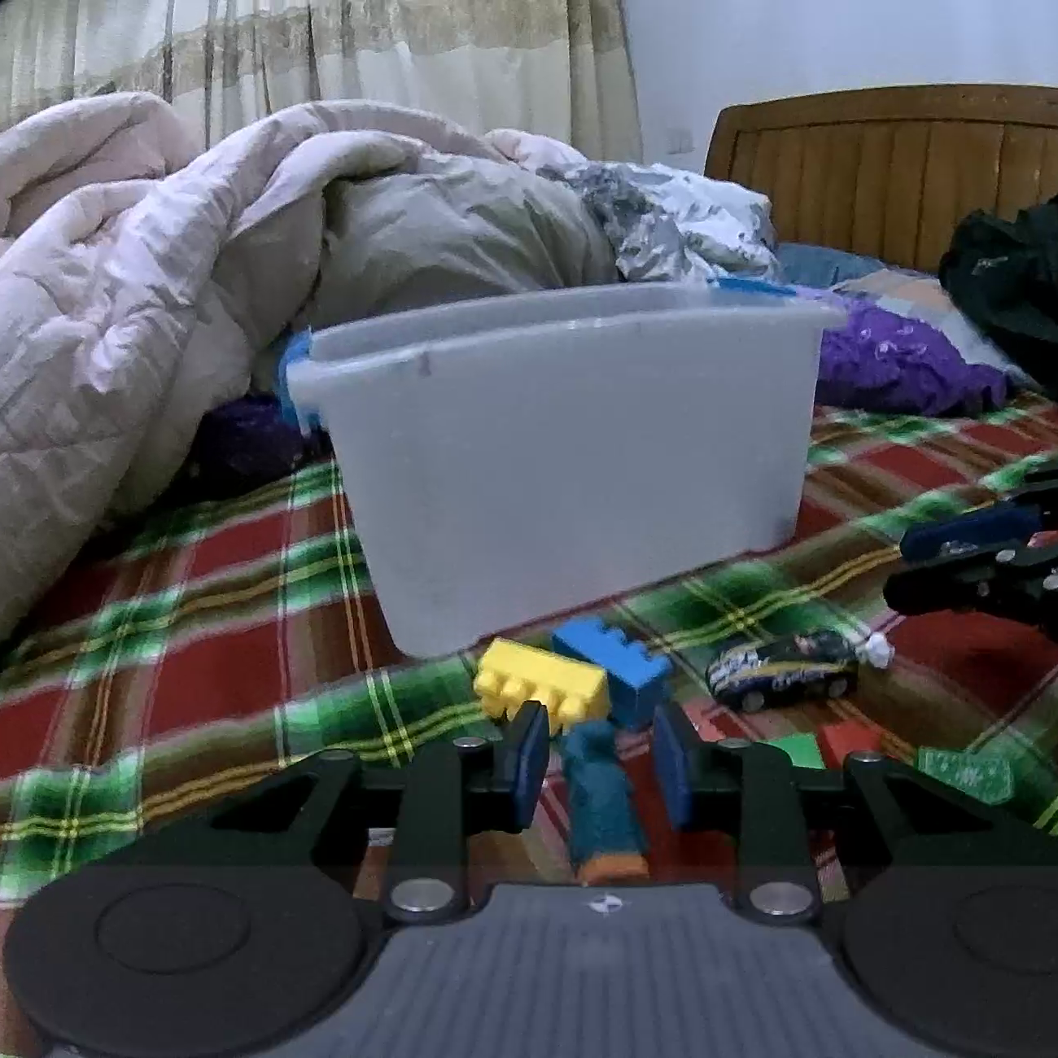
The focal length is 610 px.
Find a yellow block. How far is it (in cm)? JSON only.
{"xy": [517, 674], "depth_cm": 22.4}
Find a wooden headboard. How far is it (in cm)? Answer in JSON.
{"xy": [874, 170], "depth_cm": 105.5}
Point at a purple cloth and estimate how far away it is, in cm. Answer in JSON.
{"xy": [883, 361], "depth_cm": 56.1}
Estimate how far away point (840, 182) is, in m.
1.149
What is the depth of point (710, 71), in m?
1.422
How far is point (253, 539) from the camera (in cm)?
40.6
